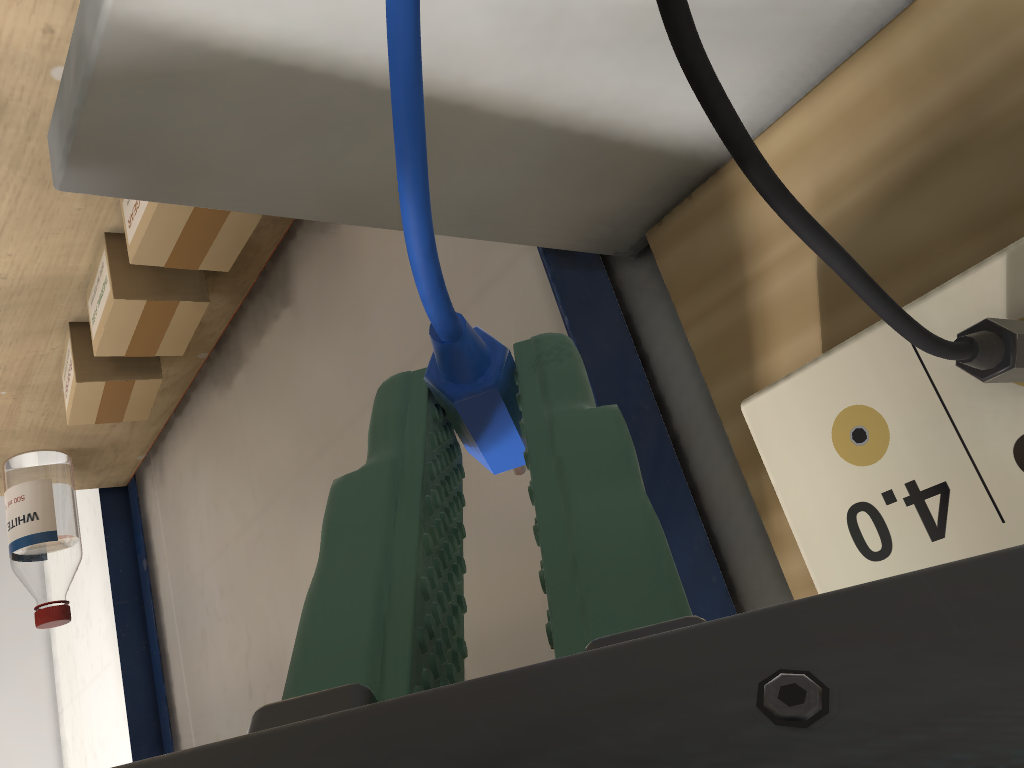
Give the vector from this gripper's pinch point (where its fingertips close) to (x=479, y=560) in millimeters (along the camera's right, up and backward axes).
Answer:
(-15, -105, -360)

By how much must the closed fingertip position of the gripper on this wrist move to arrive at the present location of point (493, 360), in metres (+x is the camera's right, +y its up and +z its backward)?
(0.002, 0.007, 0.016)

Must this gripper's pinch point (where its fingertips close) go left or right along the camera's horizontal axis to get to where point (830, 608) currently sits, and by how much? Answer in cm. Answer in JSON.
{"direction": "right", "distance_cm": 2.8}

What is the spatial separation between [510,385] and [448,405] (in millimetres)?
11

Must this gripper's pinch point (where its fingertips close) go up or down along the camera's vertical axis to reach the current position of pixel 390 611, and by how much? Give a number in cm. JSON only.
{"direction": "down", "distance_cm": 2.3}

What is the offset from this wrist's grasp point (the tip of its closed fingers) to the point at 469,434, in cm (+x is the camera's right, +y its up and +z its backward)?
(-0.3, -0.6, 0.7)

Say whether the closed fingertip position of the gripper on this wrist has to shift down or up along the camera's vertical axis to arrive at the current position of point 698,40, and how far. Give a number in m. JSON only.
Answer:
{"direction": "up", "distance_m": 0.052}

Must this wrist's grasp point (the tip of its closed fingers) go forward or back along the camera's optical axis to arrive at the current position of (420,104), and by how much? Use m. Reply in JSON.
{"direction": "back", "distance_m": 0.049}

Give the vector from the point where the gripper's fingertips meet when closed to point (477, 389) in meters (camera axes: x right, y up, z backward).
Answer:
(-0.001, 0.002, 0.018)

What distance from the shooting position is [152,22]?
0.21 meters

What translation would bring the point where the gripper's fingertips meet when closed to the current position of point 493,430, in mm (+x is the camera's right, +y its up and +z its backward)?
(1, -5, 7)

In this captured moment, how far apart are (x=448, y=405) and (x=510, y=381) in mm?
11

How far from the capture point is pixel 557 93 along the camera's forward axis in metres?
0.28

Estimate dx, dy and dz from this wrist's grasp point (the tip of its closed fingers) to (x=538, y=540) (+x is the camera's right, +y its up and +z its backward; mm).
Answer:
(8, -16, 50)

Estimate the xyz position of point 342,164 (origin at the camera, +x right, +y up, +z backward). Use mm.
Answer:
(-56, 73, -279)

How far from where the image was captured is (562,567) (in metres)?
0.09

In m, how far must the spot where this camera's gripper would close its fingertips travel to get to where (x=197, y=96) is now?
0.14

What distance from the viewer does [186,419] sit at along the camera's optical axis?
0.95 metres

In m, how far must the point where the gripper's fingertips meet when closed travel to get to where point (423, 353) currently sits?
0.41

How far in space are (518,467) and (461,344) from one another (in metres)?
0.05
